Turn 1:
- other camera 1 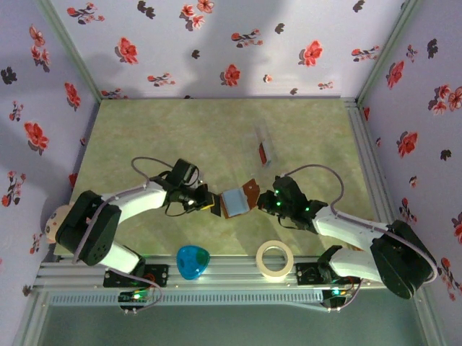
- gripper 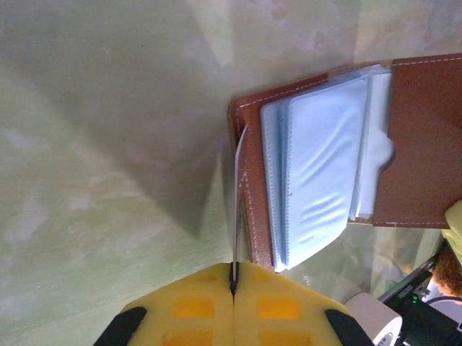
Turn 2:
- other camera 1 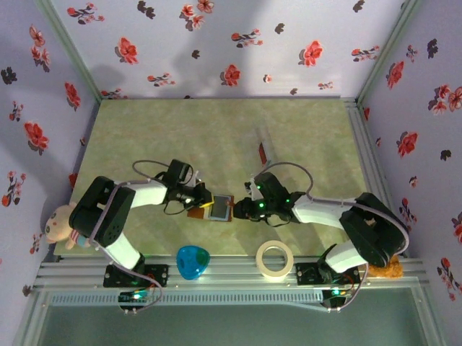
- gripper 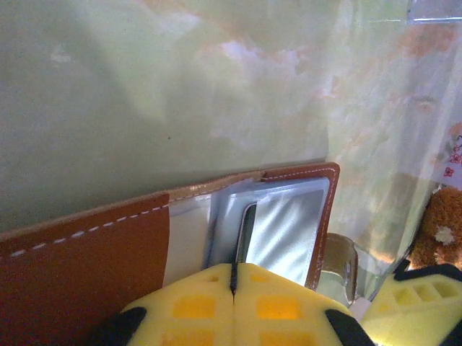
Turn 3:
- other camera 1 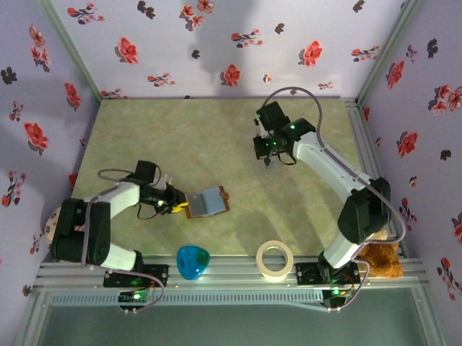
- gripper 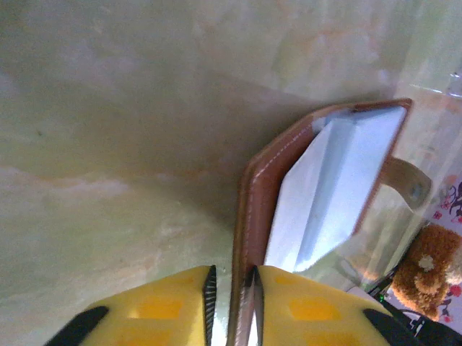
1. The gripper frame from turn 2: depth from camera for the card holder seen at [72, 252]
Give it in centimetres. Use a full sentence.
The z-distance from the camera to the card holder seen at [72, 252] is 5.3 centimetres.
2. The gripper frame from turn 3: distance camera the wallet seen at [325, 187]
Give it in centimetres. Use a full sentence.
The wallet seen at [325, 187] lies at roughly 13.6 centimetres from the camera.
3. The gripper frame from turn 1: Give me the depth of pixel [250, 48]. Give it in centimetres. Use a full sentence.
The distance from the camera to pixel [250, 48] comes out to 10.8 centimetres.
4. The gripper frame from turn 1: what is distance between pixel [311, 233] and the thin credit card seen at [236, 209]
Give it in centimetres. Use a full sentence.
The straight-line distance between pixel [311, 233] and the thin credit card seen at [236, 209] is 5.3 centimetres.
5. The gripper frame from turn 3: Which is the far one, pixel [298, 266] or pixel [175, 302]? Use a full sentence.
In terms of distance to the camera, between pixel [298, 266] and pixel [175, 302] the larger belongs to pixel [298, 266].
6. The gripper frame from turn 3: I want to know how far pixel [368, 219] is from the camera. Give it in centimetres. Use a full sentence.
From the lens, pixel [368, 219] is about 26.5 centimetres away.
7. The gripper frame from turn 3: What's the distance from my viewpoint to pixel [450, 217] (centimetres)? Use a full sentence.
Looking through the camera, pixel [450, 217] is about 67.3 centimetres away.
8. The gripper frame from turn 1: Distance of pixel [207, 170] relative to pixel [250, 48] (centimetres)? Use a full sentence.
Going straight from pixel [250, 48] to pixel [207, 170] covers 5.0 centimetres.
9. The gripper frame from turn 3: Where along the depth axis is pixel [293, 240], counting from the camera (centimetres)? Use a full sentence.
From the look of it, pixel [293, 240] is 13.9 centimetres from the camera.
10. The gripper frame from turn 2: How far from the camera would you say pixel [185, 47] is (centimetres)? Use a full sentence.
From where the picture was taken, pixel [185, 47] is about 6.6 centimetres away.
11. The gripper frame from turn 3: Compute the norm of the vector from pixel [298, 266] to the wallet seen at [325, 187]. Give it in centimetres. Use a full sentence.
The distance of pixel [298, 266] from the wallet seen at [325, 187] is about 5.1 centimetres.
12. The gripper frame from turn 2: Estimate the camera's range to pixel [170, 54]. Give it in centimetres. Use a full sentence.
The depth of pixel [170, 54] is 6.3 centimetres.
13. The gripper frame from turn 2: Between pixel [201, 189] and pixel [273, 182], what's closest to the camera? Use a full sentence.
For pixel [201, 189] versus pixel [273, 182], closer to the camera is pixel [201, 189].
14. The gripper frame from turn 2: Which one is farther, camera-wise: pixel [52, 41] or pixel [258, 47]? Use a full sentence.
Between pixel [52, 41] and pixel [258, 47], the one lying at greater depth is pixel [258, 47].
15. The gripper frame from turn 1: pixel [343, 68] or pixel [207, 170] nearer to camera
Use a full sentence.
In the depth comparison of pixel [343, 68] and pixel [207, 170], the closer one is pixel [207, 170].
